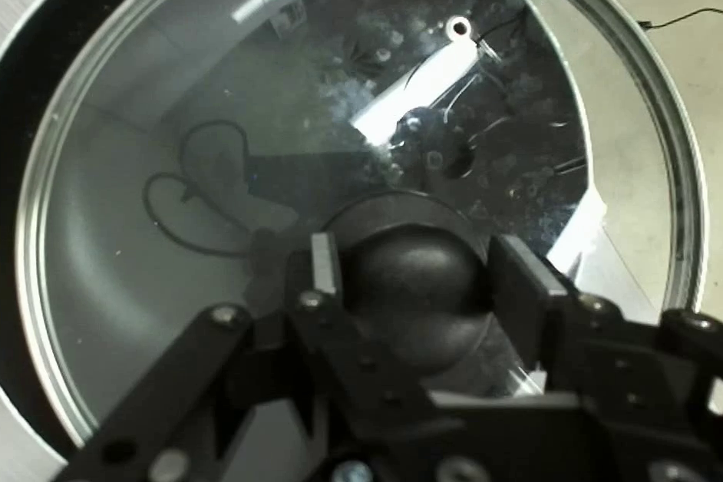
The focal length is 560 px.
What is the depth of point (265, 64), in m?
0.213
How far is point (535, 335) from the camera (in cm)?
13.6
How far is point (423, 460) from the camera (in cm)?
7.5
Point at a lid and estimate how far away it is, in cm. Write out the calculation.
Position in the image: (326, 67)
Edges: (18, 216), (667, 76)
Apparent span = √((667 − 18)² + (216 − 76)²) = 664 px
True span ≈ 25.3 cm
Distance from the camera = focal length × true span ÷ apparent span = 560 × 25.3 ÷ 664 = 21.3 cm
